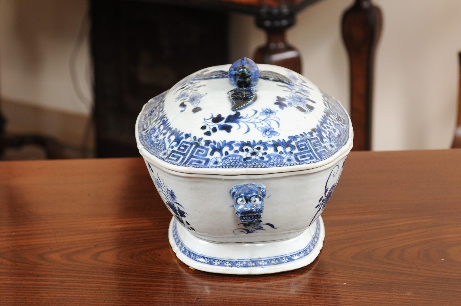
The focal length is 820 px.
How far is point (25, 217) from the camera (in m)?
1.086
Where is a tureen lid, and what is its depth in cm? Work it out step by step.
Pixel: (242, 122)
Edge pixels: (137, 124), (349, 122)
Apparent size = √((349 − 137)² + (124 − 122)²) = 212 px
True size ≈ 23.2 cm
Distance from the camera = focal length × true size / apparent size = 820 × 23.2 / 212 = 89.7 cm
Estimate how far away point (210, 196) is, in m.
0.886
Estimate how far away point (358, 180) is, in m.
1.150
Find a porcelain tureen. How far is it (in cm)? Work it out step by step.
Pixel: (244, 166)
Edge pixels: (231, 65), (259, 273)
Apparent size = √((259 − 231)² + (273 − 65)²) = 210 px
True size ≈ 23.3 cm
Distance from the camera = focal length × true size / apparent size = 820 × 23.3 / 210 = 91.0 cm
